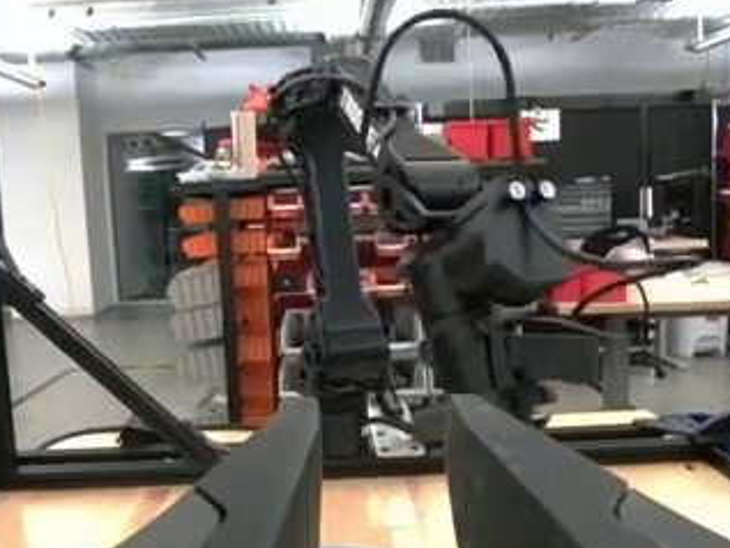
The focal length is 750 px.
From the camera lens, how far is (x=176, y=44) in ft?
16.902

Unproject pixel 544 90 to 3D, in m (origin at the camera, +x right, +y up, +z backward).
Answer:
(1.203, 1.237, -5.160)

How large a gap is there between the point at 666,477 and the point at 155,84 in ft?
16.972

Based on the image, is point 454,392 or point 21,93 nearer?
point 454,392

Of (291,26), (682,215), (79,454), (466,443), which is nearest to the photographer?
(466,443)

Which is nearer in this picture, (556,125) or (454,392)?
(454,392)

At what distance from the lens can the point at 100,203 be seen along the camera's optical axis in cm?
526.8

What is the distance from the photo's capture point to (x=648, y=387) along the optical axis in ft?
11.826

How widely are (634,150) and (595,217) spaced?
46.8 centimetres

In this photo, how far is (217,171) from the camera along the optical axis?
2750 millimetres

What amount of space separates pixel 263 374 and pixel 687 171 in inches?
103.69

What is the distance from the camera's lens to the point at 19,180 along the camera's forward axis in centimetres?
517.7

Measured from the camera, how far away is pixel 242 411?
107.66 inches

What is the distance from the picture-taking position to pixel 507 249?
1.597 feet

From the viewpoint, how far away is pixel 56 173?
5198 mm

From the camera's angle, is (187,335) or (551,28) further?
(551,28)

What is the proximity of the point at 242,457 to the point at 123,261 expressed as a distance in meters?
5.523

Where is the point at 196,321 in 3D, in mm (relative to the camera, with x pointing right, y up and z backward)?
(-657, -184, -2836)

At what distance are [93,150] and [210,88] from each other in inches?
38.01

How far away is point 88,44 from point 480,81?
2720 mm

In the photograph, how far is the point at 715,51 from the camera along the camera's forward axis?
5.177 m

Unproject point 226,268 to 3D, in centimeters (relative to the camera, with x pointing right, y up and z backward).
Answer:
(-51.4, 2.0, -270.7)

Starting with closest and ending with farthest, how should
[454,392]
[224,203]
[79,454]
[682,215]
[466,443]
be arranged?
[466,443] → [454,392] → [79,454] → [224,203] → [682,215]
